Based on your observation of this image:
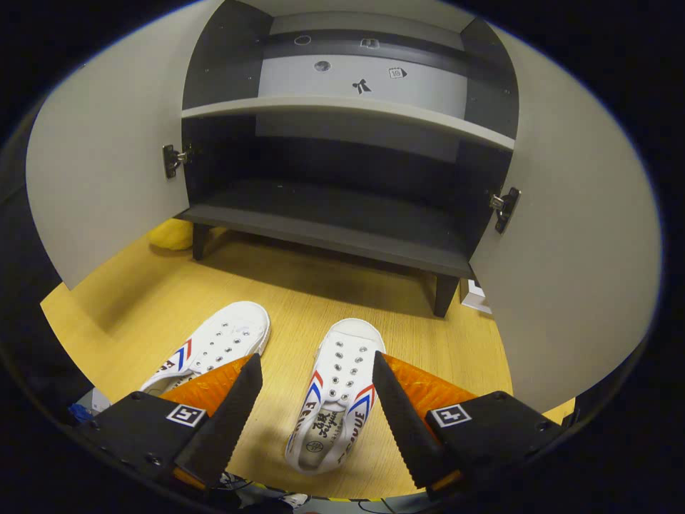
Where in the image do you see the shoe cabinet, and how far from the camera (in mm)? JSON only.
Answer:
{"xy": [332, 214], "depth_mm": 367}

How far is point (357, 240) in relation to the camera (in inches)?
11.83

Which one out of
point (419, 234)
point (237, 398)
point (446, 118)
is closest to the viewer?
point (237, 398)

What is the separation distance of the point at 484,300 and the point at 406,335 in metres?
0.184

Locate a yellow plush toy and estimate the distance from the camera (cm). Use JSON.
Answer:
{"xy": [171, 235], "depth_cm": 35.3}

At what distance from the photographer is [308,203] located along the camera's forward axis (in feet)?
1.302

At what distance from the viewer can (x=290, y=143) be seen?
1.596ft

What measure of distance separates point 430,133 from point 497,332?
0.488 metres

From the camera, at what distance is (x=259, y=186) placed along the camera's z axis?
0.453 meters

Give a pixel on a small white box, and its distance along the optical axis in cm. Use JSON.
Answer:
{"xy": [474, 295], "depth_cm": 36.9}

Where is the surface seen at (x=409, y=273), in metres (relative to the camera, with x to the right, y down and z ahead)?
(0.135, 0.037, 0.447)

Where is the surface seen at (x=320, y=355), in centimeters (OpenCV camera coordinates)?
(-2.2, 12.0, 22.5)

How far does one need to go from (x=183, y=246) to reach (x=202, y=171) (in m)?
0.177

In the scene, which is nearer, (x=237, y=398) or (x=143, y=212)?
(x=237, y=398)

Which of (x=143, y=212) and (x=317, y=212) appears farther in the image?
(x=317, y=212)

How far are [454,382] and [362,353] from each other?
0.152 m

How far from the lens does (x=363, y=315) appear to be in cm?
33.9

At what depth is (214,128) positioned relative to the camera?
1.031ft

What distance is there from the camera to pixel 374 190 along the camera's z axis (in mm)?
513

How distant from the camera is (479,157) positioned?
0.962 ft
